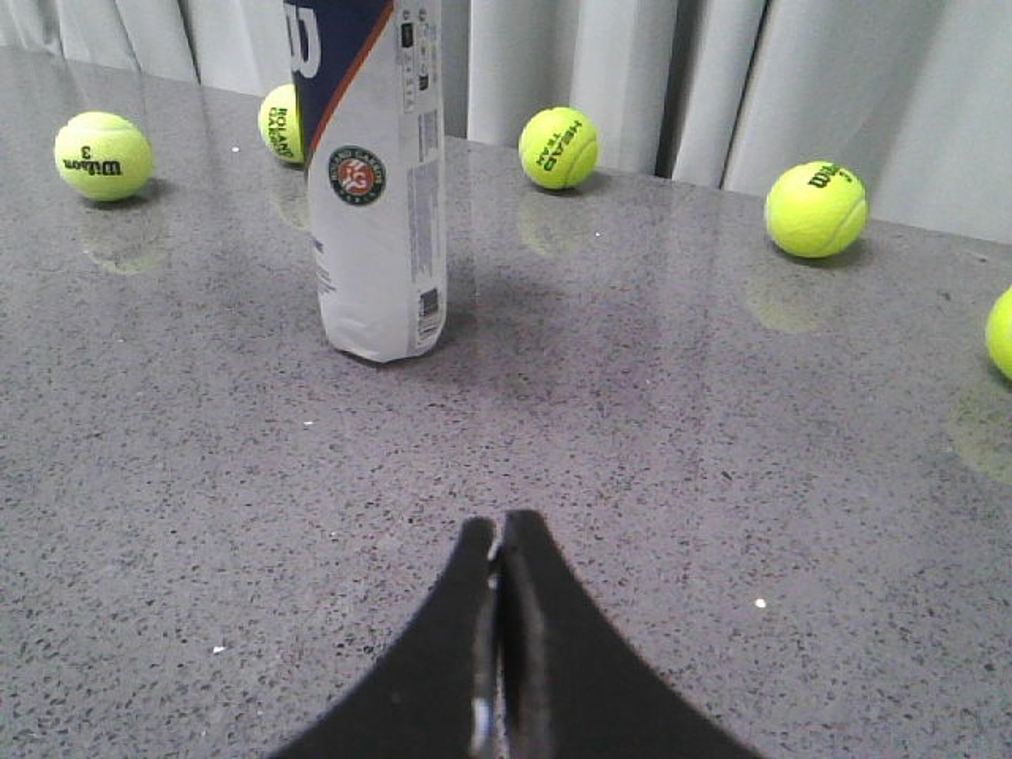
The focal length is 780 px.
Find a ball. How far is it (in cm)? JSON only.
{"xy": [816, 204], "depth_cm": 53.5}
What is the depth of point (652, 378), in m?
0.443
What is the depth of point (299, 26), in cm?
34.0
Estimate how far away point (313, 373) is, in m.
0.438
